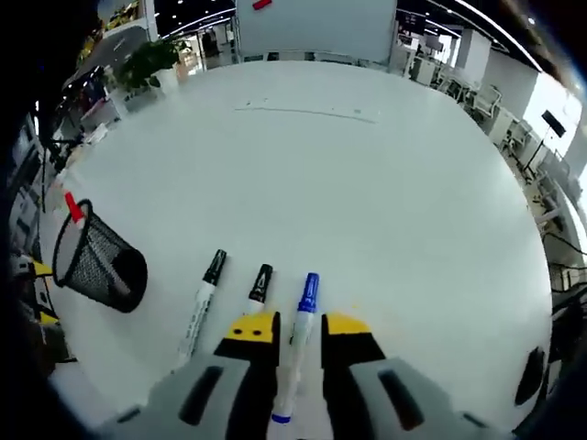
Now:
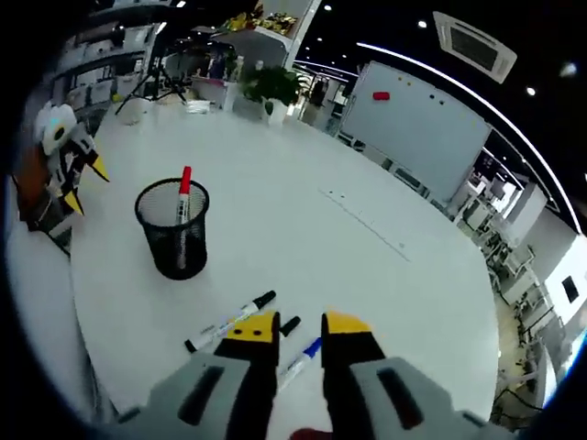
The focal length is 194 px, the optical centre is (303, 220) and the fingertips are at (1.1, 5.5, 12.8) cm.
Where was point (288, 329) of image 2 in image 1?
[264, 288]
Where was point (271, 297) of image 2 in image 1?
[222, 259]
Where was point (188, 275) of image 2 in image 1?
[139, 296]
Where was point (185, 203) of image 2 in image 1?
[84, 229]
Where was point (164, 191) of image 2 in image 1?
[67, 236]
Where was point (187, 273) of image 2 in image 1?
[138, 295]
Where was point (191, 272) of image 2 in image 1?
[140, 292]
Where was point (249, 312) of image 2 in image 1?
[205, 296]
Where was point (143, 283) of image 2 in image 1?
[108, 331]
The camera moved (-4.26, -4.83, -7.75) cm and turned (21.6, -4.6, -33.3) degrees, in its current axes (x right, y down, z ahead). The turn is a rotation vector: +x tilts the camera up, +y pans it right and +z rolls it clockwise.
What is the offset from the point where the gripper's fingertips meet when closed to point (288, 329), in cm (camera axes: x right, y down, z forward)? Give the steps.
Same point in image 1: (264, 288)
Lens distortion: large, but it mostly cancels out here
With the camera's turn undone = (264, 288) rotated by (-21.6, 4.6, 33.3) degrees = (214, 342)
Shift in x = 214 - 288 = -74 px
Pixels from centre = 214 - 303 = -89 px
Depth = (focal length * move right - pixels from centre * move ahead) / shift = (194 * (-4.26) - (-89) * (-7.75)) / (-74) = (-826.44 - 689.75) / (-74) = -1516.19 / (-74) = 20.5 cm
Right of the camera ~ -1.8 cm
Down from the camera ~ 13.1 cm
From the fingertips = (right, down, depth) - fingertips = (-1.8, 13.1, 20.5) - (1.1, 5.5, 12.8) = (-2.9, 7.6, 7.7) cm
Between the fingers? no
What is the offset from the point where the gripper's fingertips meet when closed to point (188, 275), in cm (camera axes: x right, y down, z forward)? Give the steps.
Same point in image 1: (139, 296)
Lens distortion: too large to triangulate
Estimated depth ~ 20.2 cm
Right of the camera ~ -14.3 cm
Down from the camera ~ 6.8 cm
From the fingertips = (right, down, depth) - fingertips = (-14.3, 6.8, 20.2) - (1.1, 5.5, 12.8) = (-15.4, 1.3, 7.4) cm
Between the fingers? no
